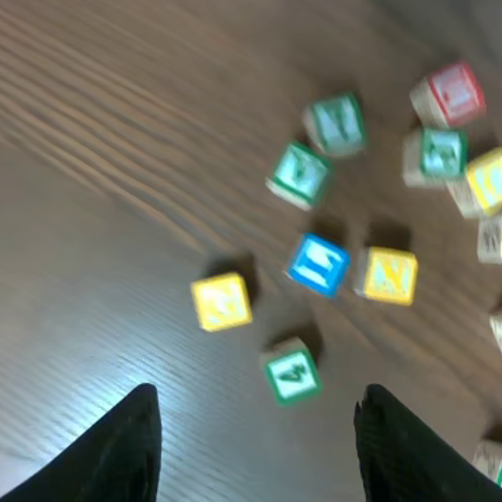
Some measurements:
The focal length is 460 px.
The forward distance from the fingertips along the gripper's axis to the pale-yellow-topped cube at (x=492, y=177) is 21.1 centimetres.
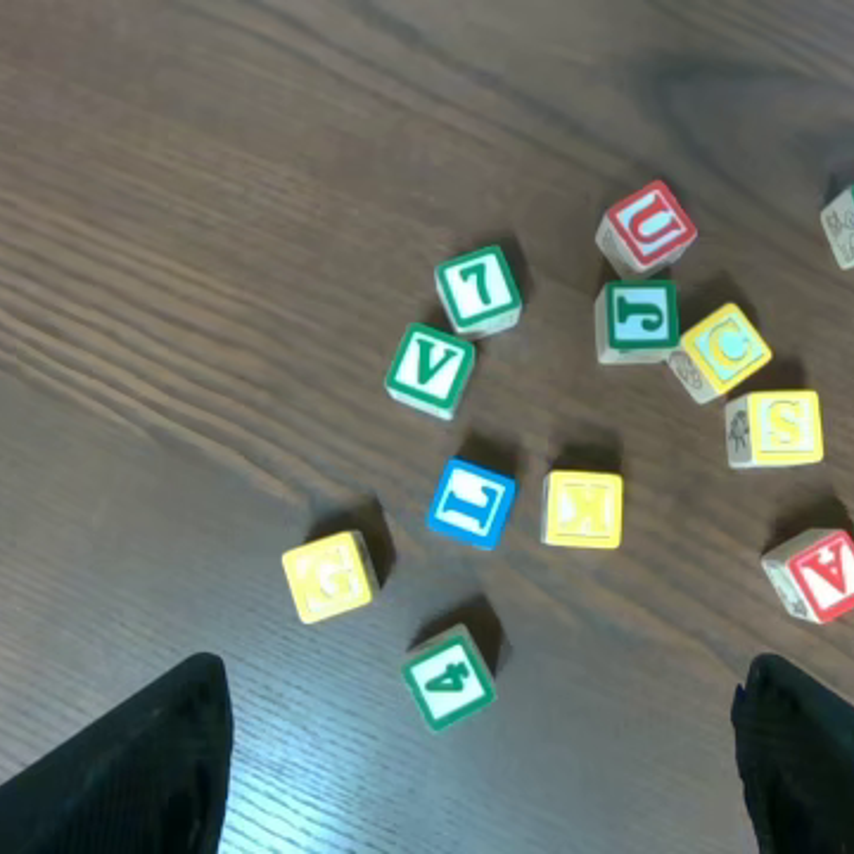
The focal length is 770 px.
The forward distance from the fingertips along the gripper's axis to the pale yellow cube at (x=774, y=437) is 21.6 centimetres.
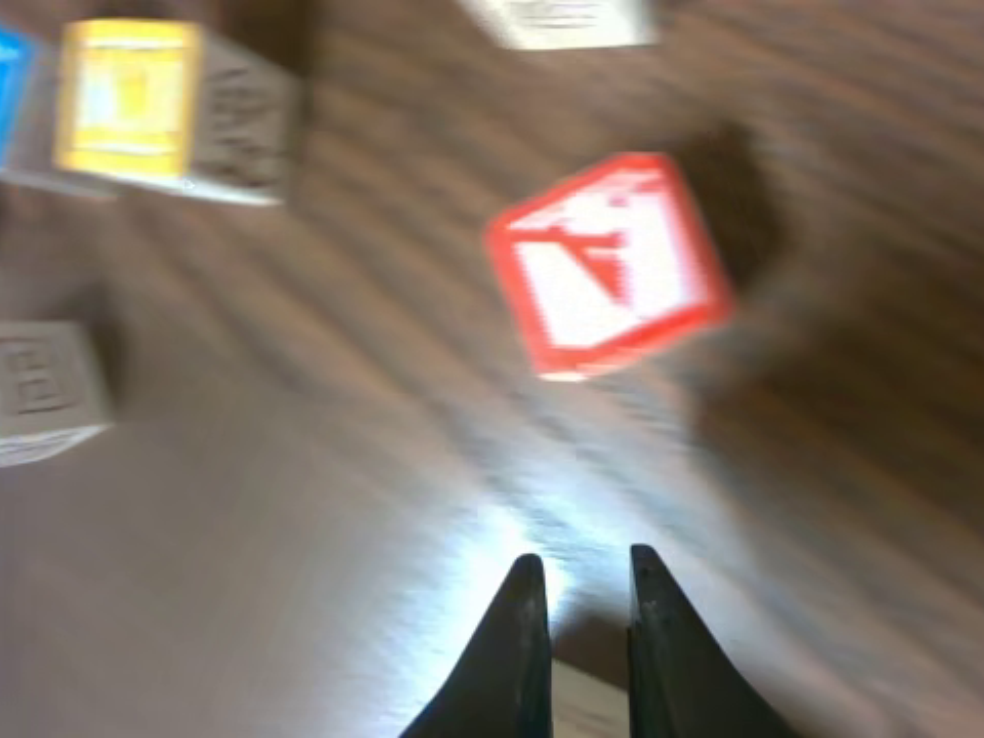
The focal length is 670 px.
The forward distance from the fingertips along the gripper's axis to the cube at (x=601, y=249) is 3.1 centimetres.
